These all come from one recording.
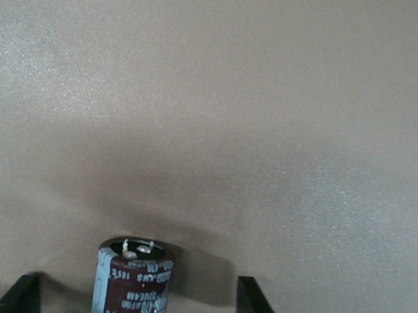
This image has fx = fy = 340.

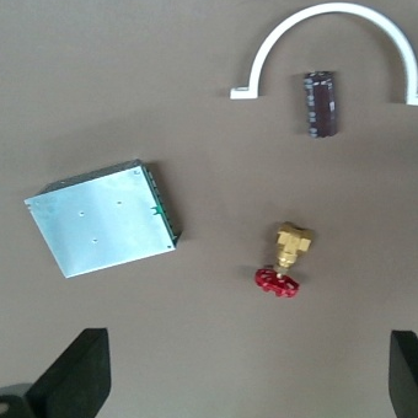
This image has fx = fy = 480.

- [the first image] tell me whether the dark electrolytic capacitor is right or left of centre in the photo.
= left
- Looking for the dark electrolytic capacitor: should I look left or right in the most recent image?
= right
